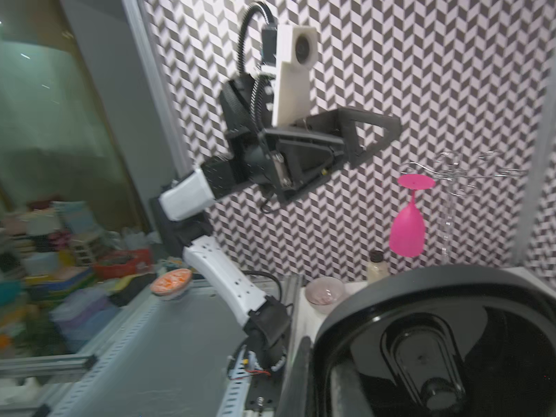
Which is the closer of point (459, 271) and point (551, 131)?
point (459, 271)

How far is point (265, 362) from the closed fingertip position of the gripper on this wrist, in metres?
0.44

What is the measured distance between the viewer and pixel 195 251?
473mm

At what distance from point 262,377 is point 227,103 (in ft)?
1.63

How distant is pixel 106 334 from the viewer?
733mm

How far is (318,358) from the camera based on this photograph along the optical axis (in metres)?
0.08

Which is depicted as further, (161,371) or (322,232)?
(322,232)

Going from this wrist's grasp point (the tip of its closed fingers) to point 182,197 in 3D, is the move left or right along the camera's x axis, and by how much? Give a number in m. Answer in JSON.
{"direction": "left", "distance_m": 0.167}

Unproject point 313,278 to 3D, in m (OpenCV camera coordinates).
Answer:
(0.128, 0.225, 0.784)

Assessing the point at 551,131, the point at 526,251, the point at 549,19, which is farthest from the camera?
the point at 526,251

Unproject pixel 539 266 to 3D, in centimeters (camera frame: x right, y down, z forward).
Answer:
(76.2, 15.6, 58.1)

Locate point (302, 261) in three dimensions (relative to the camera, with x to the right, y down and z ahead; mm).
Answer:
(89, 167, 770)

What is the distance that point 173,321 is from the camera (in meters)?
0.73

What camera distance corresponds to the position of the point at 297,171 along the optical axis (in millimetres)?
222

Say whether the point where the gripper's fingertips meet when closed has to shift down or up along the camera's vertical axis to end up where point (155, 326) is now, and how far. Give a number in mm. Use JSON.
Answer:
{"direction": "down", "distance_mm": 271}

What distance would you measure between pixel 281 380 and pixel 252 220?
1.353 ft

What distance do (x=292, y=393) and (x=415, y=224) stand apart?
512mm

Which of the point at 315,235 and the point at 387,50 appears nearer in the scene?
the point at 387,50

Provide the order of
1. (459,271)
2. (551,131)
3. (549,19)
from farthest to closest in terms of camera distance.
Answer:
(551,131)
(549,19)
(459,271)

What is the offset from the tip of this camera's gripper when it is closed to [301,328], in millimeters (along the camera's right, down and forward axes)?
(53, 245, 516)

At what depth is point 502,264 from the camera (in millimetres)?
660

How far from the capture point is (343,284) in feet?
2.41

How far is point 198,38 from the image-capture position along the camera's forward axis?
606 millimetres

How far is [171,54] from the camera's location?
2.066 feet

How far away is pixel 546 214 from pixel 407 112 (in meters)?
0.47

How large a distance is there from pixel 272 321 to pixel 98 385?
452mm

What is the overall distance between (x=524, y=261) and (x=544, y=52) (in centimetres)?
53.3
